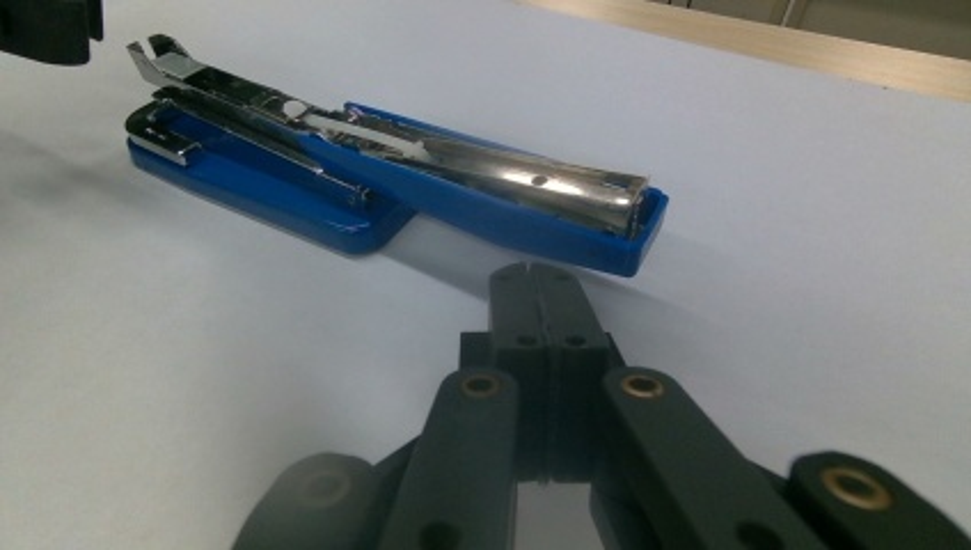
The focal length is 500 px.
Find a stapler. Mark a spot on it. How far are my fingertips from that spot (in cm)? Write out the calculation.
Where the fingertips would meet: pixel (524, 303), depth ≈ 11.2 cm
Stapler: pixel (333, 173), depth ≈ 16.5 cm
Ahead = object depth - fingertip depth = 16.5 - 11.2 = 5.3 cm
Right of the fingertips ≈ -5.9 cm
Down from the fingertips ≈ -4.0 cm
Total distance = √(ahead² + right² + down²) = √(5.3² + (-5.9)² + (-4.0)²) = 8.9 cm
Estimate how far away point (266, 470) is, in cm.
12.1
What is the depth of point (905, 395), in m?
0.127
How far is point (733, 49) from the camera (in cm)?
30.5
